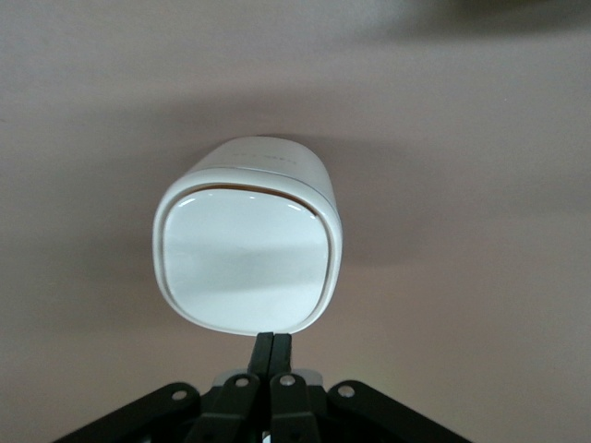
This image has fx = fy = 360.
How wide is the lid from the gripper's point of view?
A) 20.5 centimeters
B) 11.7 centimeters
B
